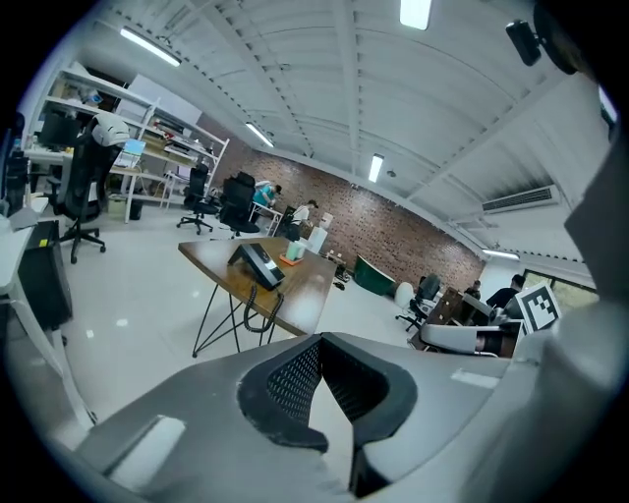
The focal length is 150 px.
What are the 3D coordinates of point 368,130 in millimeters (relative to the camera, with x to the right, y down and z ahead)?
(881, -2079, 2009)

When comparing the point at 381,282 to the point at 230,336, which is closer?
the point at 230,336

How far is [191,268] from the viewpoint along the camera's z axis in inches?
50.68

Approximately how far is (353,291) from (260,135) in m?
4.280

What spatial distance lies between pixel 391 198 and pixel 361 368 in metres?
4.155

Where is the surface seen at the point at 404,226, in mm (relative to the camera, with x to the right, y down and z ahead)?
(2287, -688, 3478)

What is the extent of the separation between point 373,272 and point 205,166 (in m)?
3.907

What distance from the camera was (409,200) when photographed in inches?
132.37

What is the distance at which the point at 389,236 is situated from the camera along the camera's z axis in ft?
11.759

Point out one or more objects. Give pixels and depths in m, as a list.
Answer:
- telephone [257, 262]: 0.481 m

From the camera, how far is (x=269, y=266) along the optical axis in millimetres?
529

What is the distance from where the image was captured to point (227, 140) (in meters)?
2.750

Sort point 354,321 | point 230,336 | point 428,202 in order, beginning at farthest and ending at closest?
point 428,202 > point 354,321 > point 230,336

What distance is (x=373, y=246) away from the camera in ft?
12.128

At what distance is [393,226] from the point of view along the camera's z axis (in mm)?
3545

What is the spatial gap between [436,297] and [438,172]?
2391 millimetres

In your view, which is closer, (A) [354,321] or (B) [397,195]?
(A) [354,321]

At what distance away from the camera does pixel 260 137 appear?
3.095 metres
